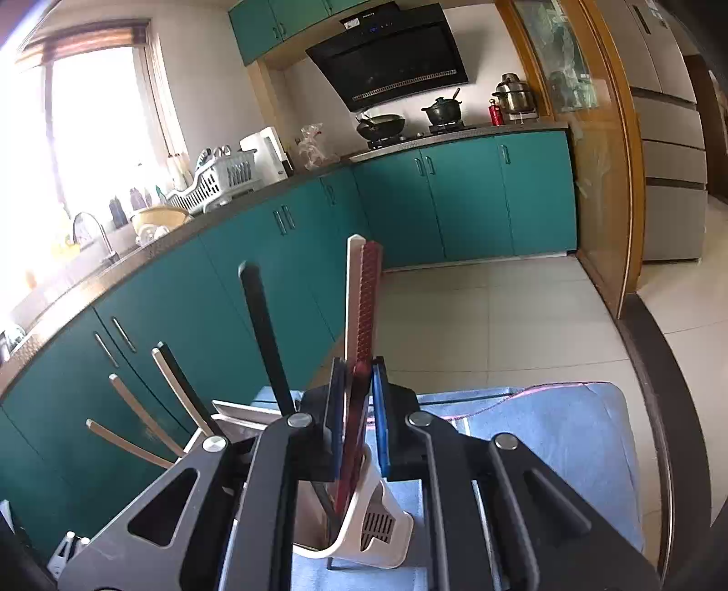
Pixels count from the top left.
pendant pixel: Not found.
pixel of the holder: column 376, row 532
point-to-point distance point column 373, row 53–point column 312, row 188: 108 cm.
